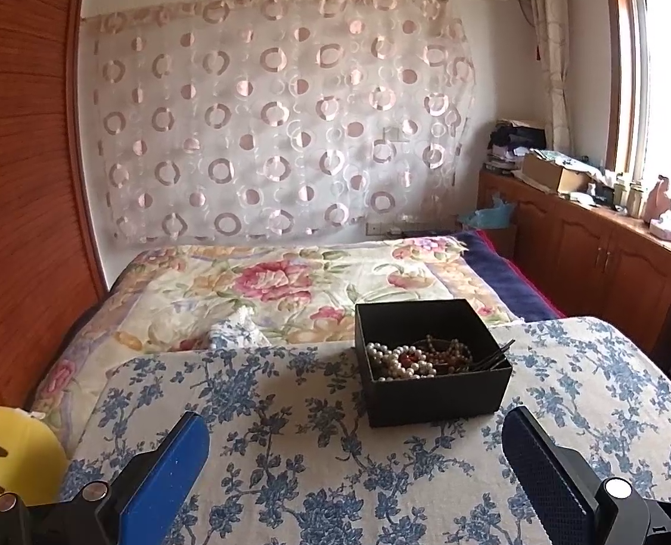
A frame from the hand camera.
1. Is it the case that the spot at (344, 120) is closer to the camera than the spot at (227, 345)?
No.
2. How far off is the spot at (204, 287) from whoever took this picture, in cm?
About 120.9 cm.
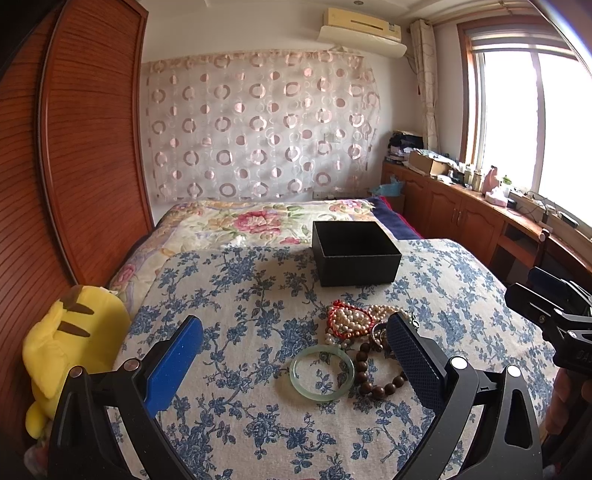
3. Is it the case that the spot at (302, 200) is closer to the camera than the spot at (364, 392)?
No.
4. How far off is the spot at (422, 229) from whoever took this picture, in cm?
About 173.0 cm.
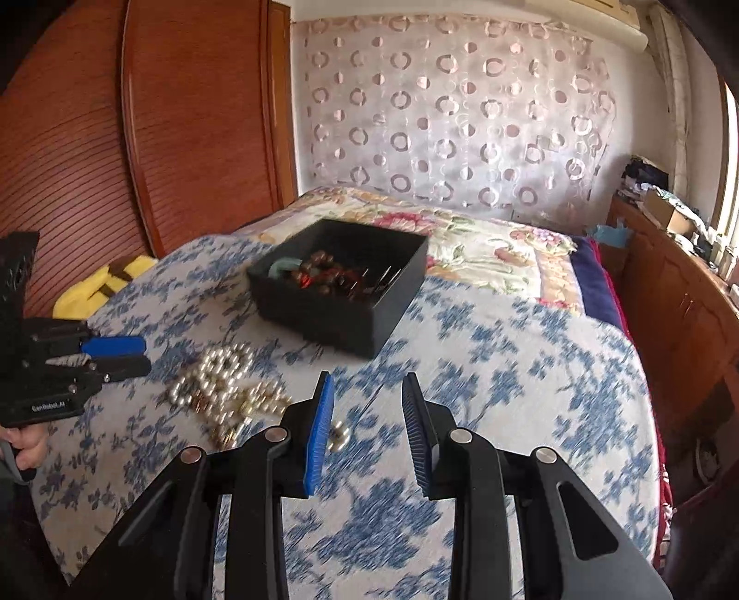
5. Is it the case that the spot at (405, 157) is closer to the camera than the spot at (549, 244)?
No.
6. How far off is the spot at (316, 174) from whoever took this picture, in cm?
About 216.5 cm.
